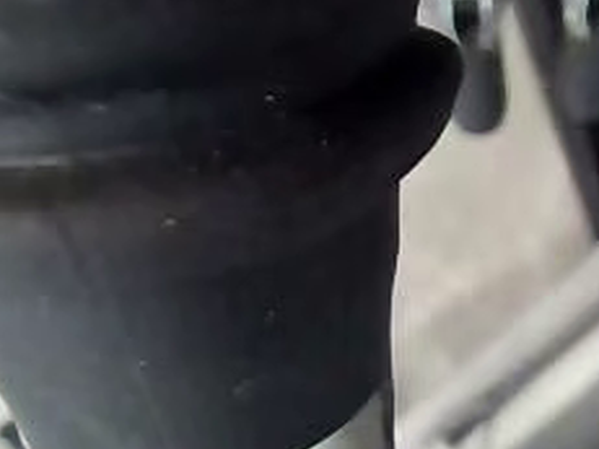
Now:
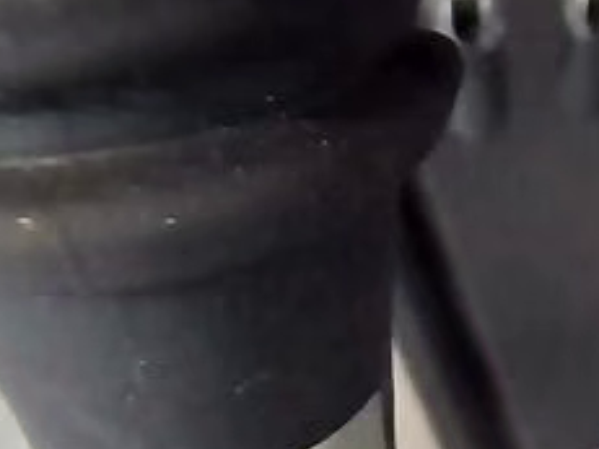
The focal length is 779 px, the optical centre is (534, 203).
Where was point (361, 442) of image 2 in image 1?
on the gripper
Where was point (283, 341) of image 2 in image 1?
on the gripper
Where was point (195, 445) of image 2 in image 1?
on the gripper
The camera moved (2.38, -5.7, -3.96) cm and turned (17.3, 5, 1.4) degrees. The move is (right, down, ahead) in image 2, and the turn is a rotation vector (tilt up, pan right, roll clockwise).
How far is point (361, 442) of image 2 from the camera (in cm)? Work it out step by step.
Same point in image 1: it moves with the camera, so can't triangulate
Estimated depth: about 7.7 cm
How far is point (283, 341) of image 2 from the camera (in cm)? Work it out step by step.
Same point in image 1: it moves with the camera, so can't triangulate
Estimated depth: about 6.5 cm
